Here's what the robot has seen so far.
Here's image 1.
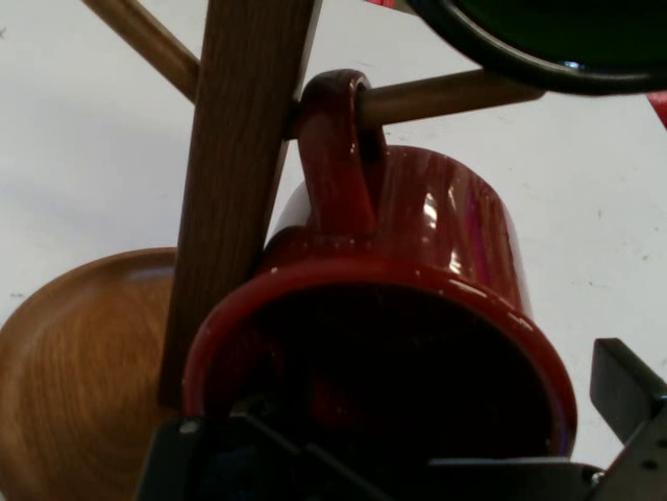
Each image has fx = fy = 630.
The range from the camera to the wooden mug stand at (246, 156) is six inches.
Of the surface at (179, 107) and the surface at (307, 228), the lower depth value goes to the surface at (307, 228).
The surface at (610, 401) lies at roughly six inches from the camera.
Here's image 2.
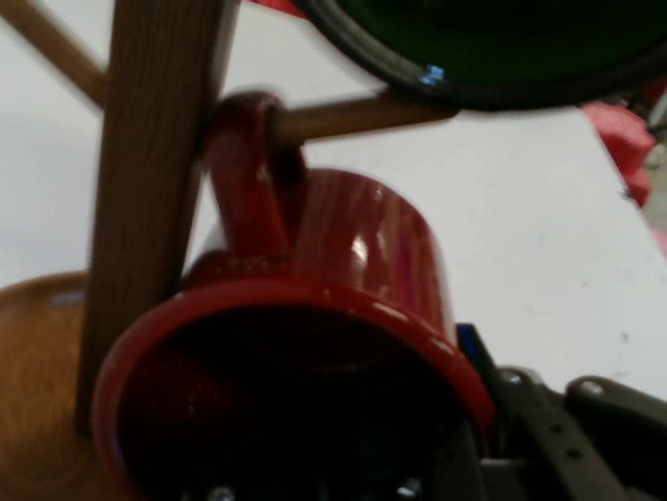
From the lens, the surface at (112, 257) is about seven inches away.
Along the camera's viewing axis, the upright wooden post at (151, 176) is six inches out.
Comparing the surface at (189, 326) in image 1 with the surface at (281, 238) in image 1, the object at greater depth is the surface at (189, 326) in image 1.
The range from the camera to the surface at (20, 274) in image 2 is twelve inches.
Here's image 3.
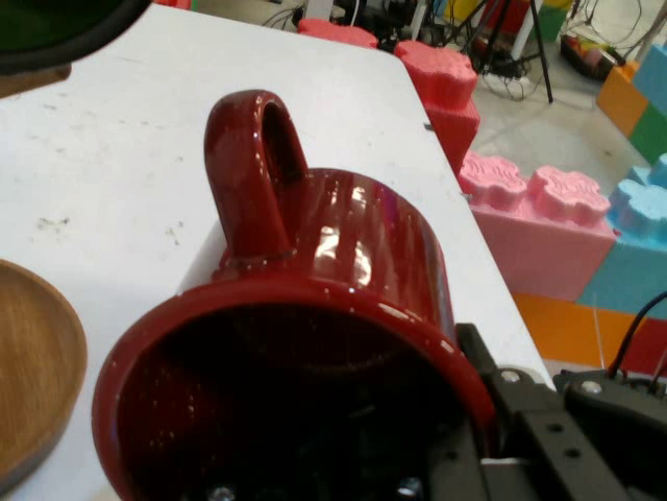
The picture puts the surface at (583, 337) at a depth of forty-nine inches.
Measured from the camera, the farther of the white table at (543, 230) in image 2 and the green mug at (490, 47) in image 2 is the white table.
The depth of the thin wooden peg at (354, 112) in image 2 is six inches.
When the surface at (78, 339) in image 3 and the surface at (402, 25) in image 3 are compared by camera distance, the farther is the surface at (402, 25) in image 3.
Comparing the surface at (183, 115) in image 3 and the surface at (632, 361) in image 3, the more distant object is the surface at (632, 361) in image 3.
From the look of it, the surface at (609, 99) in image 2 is four inches from the camera.
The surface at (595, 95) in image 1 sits four inches from the camera.
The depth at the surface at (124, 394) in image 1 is nine inches.
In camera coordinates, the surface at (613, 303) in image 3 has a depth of forty-six inches.
